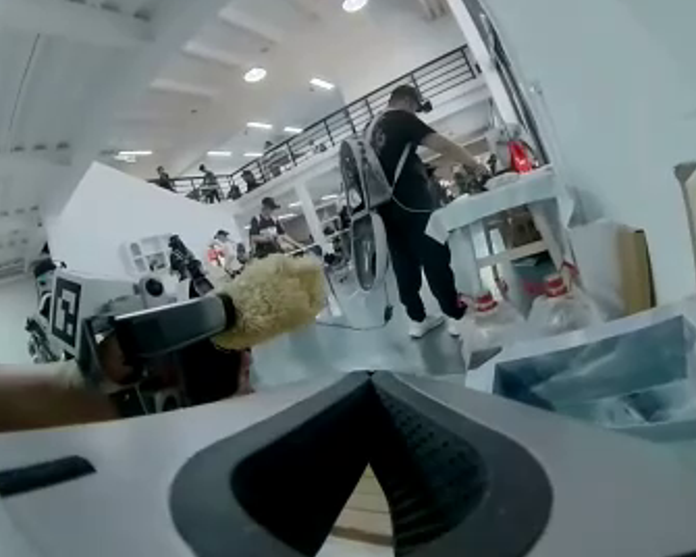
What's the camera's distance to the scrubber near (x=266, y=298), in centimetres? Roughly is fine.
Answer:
19
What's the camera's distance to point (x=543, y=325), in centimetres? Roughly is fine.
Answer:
97
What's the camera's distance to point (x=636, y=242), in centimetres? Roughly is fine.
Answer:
81
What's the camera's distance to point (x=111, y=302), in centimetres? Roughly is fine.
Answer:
23
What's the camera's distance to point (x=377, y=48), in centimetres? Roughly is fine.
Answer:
528
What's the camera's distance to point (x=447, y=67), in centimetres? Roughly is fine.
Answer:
545
